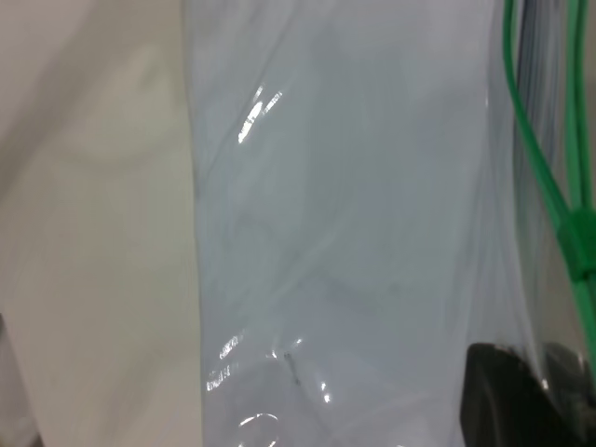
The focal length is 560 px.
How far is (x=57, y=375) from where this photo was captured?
35.2 centimetres

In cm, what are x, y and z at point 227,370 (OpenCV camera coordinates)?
(-3.0, 6.5, 25.8)

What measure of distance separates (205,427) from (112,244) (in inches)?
5.28

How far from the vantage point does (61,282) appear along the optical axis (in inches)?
14.65

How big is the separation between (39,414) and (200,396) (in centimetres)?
14.0

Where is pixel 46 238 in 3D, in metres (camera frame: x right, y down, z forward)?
(-0.171, 0.007, 0.396)

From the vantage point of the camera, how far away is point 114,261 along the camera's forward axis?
0.342 metres

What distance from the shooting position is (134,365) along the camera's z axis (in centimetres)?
31.0

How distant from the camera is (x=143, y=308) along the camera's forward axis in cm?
31.5

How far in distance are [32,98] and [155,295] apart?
24.1cm

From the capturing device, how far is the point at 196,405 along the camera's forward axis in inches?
10.89

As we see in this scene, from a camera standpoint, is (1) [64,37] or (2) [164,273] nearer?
(2) [164,273]

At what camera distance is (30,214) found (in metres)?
0.418

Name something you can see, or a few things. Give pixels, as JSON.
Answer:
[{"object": "zipper", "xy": [546, 187]}]

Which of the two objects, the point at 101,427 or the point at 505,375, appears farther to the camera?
the point at 101,427

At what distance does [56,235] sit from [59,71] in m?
0.135

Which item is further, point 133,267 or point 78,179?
point 78,179

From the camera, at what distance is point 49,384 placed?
354 mm
